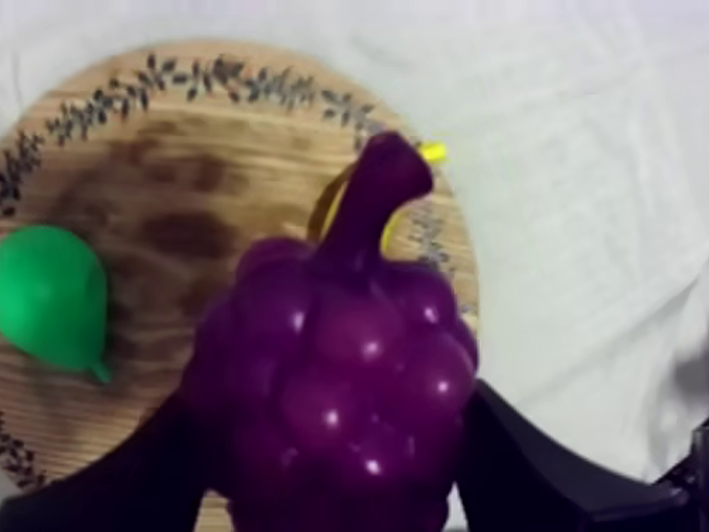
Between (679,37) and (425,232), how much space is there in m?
0.300

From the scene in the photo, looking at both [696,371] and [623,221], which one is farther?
[696,371]

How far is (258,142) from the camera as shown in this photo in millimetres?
298

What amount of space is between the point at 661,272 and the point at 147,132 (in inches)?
15.07

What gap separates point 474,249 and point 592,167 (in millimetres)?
113

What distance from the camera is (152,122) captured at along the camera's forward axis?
280 mm

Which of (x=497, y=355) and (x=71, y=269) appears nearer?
(x=71, y=269)

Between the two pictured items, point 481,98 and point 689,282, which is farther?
point 689,282

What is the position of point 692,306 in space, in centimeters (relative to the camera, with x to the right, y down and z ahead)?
(29.0, 3.3, 40.2)

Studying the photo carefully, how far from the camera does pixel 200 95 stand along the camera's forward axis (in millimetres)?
283

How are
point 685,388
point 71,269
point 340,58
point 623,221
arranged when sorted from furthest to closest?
1. point 685,388
2. point 623,221
3. point 340,58
4. point 71,269

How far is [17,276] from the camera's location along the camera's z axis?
22.1cm

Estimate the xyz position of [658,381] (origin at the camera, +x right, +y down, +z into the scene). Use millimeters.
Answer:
(256, 95, 400)

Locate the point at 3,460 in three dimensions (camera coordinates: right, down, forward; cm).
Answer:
(-21.6, 12.1, 27.2)

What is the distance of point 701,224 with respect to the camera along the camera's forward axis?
1.301 feet

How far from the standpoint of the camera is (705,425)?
41.8 cm

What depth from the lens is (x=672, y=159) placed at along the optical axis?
38.2 centimetres

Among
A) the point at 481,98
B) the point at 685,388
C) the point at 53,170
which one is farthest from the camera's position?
the point at 685,388

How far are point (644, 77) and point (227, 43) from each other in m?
0.312

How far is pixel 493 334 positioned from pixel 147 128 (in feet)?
0.818

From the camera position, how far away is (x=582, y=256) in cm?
36.6

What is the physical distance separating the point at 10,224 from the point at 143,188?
8.2cm

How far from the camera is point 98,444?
11.54 inches
